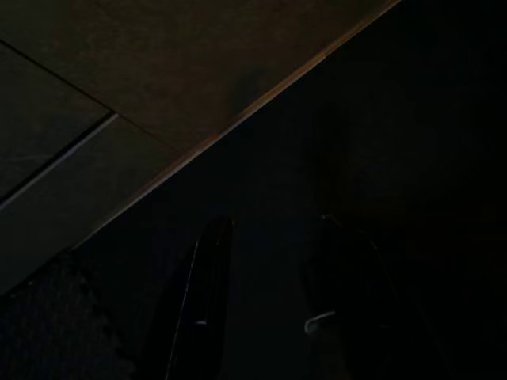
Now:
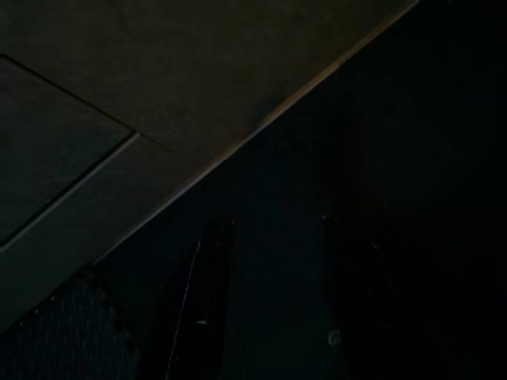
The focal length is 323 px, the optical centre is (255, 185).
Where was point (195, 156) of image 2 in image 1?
[177, 141]
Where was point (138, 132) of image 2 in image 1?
[116, 113]
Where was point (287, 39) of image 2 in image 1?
[271, 25]
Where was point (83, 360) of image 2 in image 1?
[60, 345]
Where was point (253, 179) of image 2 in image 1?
[237, 167]
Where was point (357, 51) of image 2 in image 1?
[344, 43]
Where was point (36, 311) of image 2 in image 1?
[13, 296]
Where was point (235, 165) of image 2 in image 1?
[219, 153]
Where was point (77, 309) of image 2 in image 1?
[55, 294]
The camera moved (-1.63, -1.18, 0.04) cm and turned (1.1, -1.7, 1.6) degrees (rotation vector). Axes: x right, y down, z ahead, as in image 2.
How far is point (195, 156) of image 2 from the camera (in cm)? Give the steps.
In image 1: (177, 141)
Lens distortion: small
With the camera's turn undone = (177, 141) rotated by (-1.1, 1.7, -1.6) degrees = (186, 150)
Disparity in x = 186 − 195 = -9 px, too small to triangulate
Estimated depth ≈ 61.0 cm
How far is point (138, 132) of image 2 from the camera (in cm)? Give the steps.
In image 1: (116, 113)
Lens distortion: small
With the camera's turn undone = (116, 113) rotated by (-1.1, 1.7, -1.6) degrees = (126, 124)
Disparity in x = 126 − 138 = -12 px
Pixels from centre = 126 − 255 = -129 px
Depth = (focal length × move right − pixels from centre × move ahead) ÷ disparity = (323 × (-1.63) − (-129) × 0.04) ÷ (-12) = (-526.49 − (-5.16)) ÷ (-12) = -521.33 ÷ (-12) = 43.4 cm
